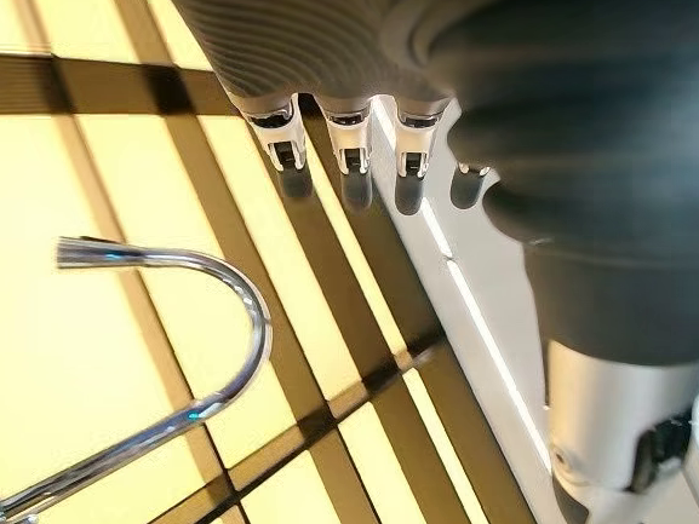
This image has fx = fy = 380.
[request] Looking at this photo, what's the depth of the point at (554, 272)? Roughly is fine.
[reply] About 7 centimeters.
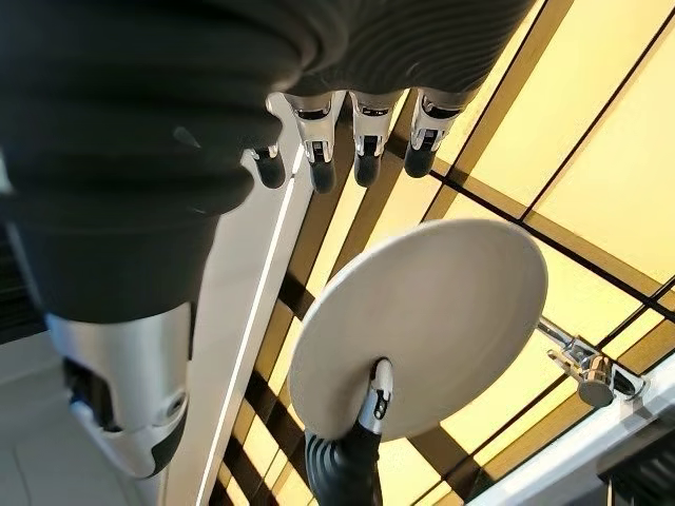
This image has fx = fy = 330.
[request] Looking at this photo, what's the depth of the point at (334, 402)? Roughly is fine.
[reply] About 25 centimeters.
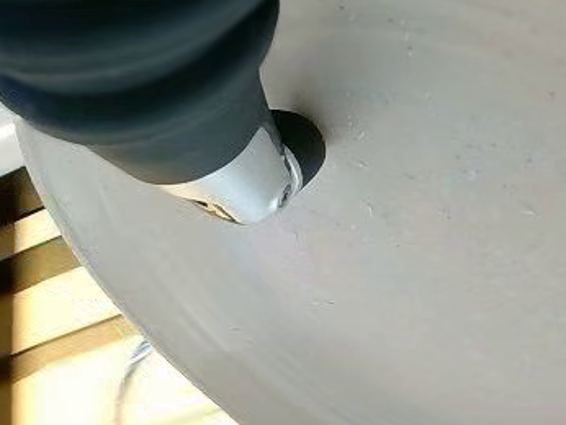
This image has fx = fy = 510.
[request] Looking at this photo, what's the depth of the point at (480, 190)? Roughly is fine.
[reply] About 13 centimeters.
